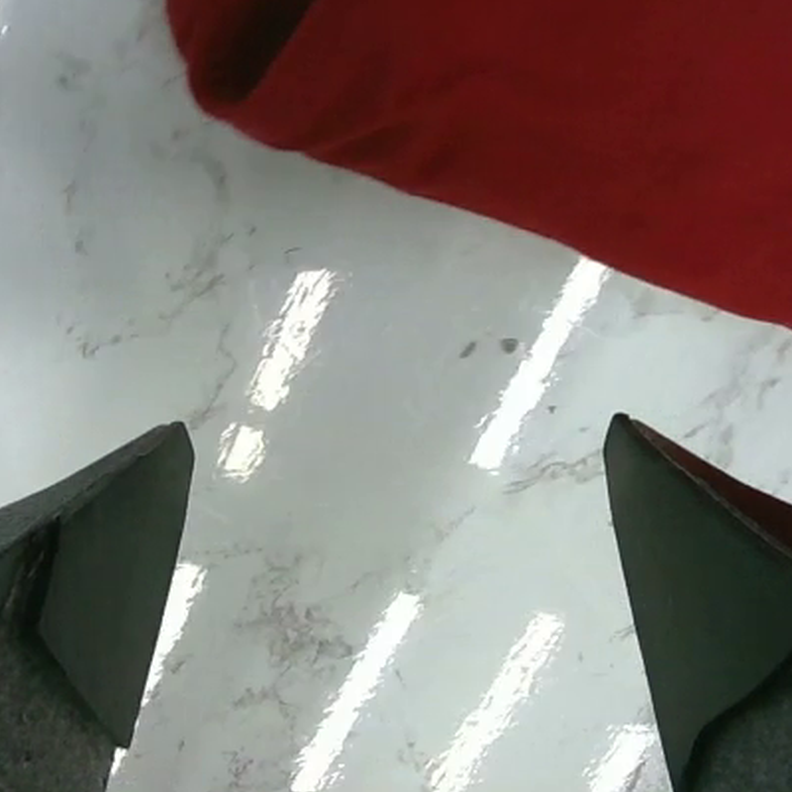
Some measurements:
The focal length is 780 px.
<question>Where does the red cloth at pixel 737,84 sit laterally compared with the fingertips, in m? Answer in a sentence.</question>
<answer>Seen from the wrist camera, the red cloth at pixel 737,84 is offset from the fingertips by 0.085 m right.</answer>
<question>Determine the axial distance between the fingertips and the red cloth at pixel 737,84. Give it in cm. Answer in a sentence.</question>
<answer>The forward offset of the red cloth at pixel 737,84 from the gripper's fingertips along the approach axis is 9.1 cm.</answer>
